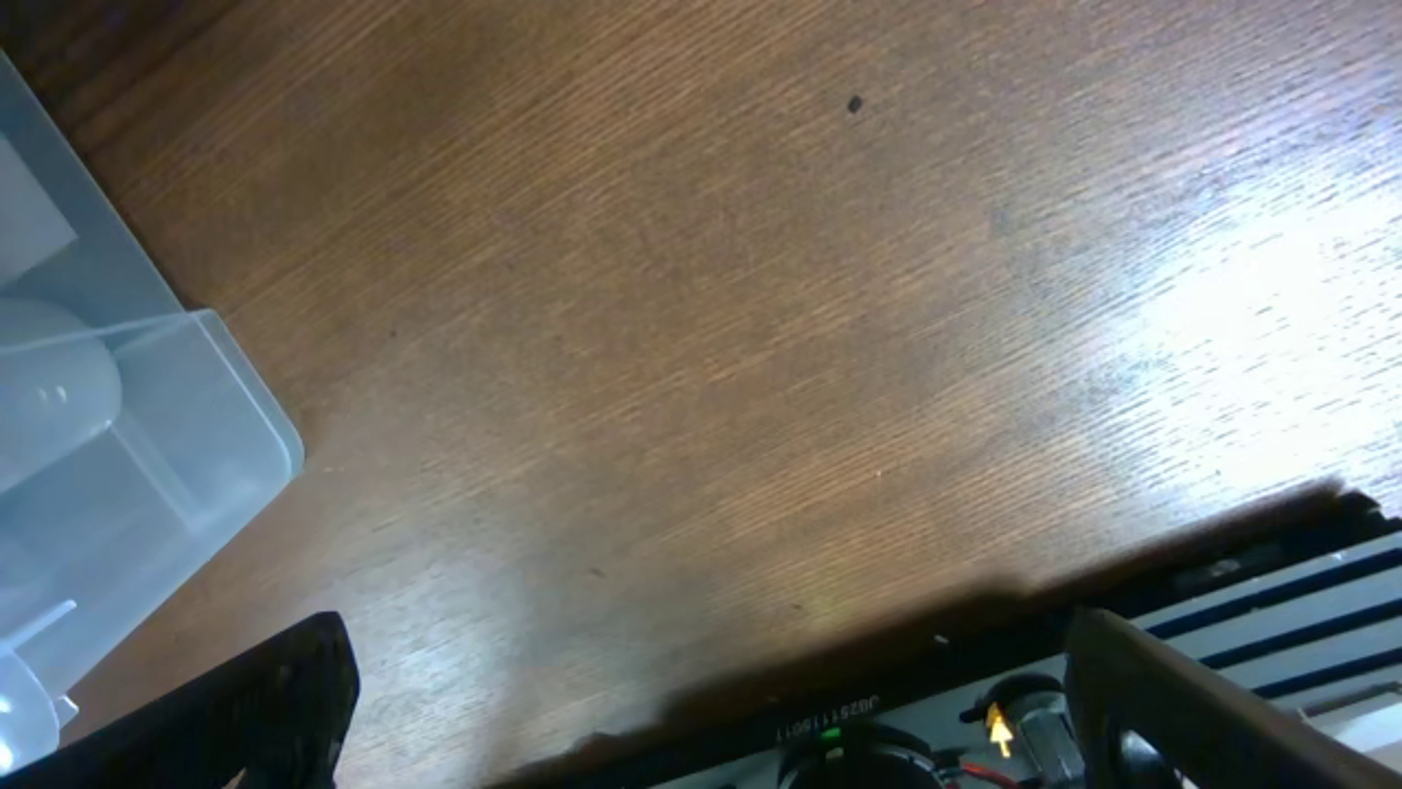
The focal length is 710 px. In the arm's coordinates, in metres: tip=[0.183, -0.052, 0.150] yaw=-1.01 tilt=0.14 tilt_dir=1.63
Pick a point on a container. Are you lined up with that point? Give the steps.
Container: pixel (147, 437)
Spot straight below the gripper: (755, 329)
Offset right in the image ≈ -0.250 m
Offset up in the image ≈ -0.056 m
Image right, in the arm's axes = (cos(yaw), sin(yaw)) = (cos(-1.01), sin(-1.01)) = (0.532, -0.847)
Image up, in the arm's axes = (-sin(yaw), cos(yaw)) = (0.847, 0.532)
Move = offset right × image right + offset up × image up = -0.250 × (0.532, -0.847) + (-0.056) × (0.847, 0.532) = (-0.180, 0.182) m
New position = tip + move = (0.183, -0.052) + (-0.180, 0.182) = (0.003, 0.130) m
Distance to move = √((-0.180)² + 0.182²) = 0.256 m
Lined up (within 0.02 m)? 0.256 ≥ 0.02, so no
